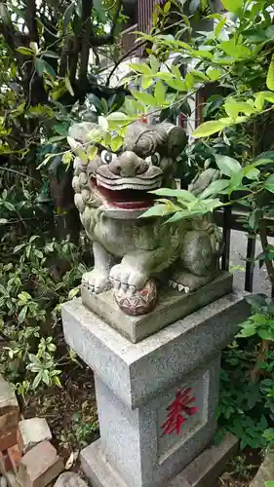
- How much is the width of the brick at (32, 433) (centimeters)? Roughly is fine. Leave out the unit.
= 11
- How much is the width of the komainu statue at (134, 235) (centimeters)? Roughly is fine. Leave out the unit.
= 34
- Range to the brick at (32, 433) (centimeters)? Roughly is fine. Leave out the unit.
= 193
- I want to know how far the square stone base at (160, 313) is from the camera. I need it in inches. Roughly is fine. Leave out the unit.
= 56
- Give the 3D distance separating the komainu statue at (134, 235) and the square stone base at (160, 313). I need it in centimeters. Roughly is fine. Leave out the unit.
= 23
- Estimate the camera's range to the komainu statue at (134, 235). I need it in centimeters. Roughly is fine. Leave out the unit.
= 140
